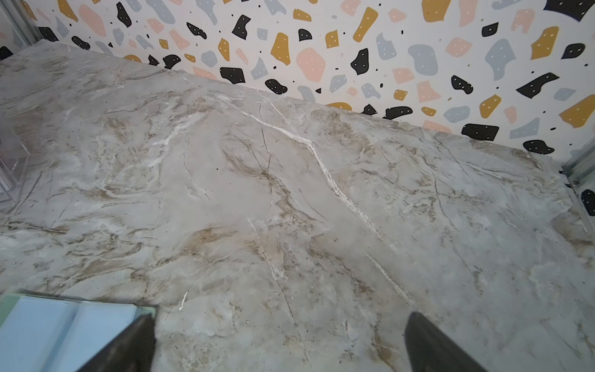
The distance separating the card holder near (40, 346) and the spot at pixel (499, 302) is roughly 47.9 cm.
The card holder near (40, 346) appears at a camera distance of 22.7 cm.
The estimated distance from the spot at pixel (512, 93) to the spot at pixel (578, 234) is 21.5 cm.
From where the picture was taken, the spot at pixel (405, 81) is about 46.6 cm away.
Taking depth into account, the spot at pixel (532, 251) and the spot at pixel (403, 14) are 36.0 cm apart.
